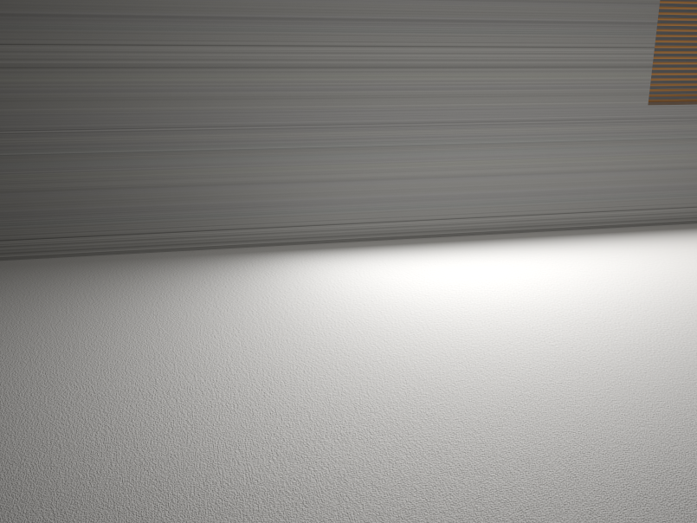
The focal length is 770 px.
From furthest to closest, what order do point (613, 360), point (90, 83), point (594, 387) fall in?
point (90, 83) → point (613, 360) → point (594, 387)

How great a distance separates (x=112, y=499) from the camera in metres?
1.90

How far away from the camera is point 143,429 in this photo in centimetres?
219

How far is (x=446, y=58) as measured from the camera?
363 centimetres

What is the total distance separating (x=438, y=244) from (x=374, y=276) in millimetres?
579

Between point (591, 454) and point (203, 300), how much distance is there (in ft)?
5.18

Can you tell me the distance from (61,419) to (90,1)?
6.03 feet

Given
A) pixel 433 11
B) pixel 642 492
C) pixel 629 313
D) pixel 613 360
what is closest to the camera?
pixel 642 492

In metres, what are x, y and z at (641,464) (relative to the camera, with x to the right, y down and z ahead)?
(0.77, 0.53, 2.11)

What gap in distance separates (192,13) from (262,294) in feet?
4.20

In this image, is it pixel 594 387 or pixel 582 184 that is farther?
pixel 582 184

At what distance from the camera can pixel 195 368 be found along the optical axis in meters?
2.54

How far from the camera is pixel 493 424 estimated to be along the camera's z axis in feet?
7.45

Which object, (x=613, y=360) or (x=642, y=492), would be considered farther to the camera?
(x=613, y=360)

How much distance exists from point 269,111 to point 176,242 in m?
0.76

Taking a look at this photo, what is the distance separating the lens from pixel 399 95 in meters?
3.63

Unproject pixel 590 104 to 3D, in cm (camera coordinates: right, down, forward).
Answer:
(124, -81, 390)

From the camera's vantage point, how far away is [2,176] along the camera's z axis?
3.32 m

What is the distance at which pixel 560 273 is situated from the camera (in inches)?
137

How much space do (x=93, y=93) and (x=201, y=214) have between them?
28.9 inches

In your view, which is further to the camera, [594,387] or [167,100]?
[167,100]

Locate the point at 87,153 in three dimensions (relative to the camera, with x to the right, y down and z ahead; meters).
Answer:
(-1.17, -0.48, 3.37)

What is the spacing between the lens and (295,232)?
3.74 meters
